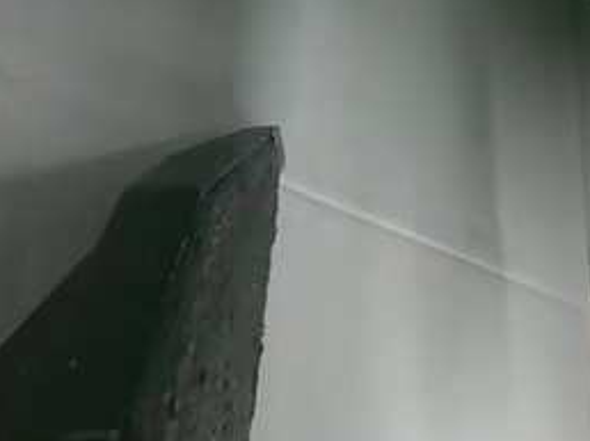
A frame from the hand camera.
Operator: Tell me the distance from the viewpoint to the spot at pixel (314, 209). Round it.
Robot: 5 inches
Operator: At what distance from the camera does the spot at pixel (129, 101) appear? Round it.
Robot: 4 inches
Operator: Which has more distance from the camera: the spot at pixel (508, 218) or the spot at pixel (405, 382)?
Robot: The spot at pixel (508, 218)
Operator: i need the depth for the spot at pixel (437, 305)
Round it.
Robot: 6 inches
